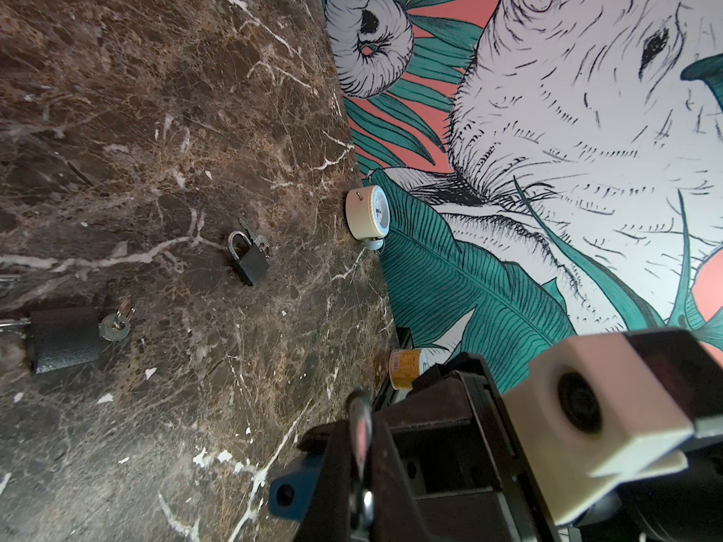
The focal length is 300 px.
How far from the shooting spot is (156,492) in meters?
0.216

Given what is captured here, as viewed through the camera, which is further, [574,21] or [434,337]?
[434,337]

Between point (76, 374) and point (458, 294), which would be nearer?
point (76, 374)

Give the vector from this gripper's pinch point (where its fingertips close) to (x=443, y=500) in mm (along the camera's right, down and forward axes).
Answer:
(34, 37, 28)

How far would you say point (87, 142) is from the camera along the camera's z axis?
197 millimetres

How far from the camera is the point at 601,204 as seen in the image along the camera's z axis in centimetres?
52.7

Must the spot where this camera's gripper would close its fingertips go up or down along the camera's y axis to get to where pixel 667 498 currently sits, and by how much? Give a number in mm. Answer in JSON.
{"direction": "down", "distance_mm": 50}

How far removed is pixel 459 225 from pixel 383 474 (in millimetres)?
605

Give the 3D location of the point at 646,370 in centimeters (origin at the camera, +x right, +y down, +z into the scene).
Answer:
(8.5, 2.8, 9.3)

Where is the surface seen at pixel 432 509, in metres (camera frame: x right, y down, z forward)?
(0.027, 0.086, 0.121)

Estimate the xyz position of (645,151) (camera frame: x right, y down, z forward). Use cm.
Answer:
(45.2, -17.9, 48.3)

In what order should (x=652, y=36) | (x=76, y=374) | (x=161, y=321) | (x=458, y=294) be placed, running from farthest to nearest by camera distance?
(x=458, y=294), (x=652, y=36), (x=161, y=321), (x=76, y=374)

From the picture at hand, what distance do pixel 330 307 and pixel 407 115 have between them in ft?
1.318

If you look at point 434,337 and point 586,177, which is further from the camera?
point 434,337

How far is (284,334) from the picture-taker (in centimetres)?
35.1

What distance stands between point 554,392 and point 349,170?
503 mm

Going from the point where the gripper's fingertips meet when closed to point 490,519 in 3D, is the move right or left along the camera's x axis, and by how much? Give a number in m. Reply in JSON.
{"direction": "right", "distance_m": 0.052}

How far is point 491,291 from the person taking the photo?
645mm

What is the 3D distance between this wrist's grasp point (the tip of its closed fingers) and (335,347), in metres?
0.353

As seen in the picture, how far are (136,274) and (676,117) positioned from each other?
71.6 centimetres

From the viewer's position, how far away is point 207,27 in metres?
0.295

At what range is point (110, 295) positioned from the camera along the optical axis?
0.663 ft

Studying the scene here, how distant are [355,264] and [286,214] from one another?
184 mm

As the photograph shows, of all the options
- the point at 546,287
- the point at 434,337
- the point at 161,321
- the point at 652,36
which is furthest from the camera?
the point at 434,337

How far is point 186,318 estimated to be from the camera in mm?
247

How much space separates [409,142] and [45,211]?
567 millimetres

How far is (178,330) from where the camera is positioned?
9.47 inches
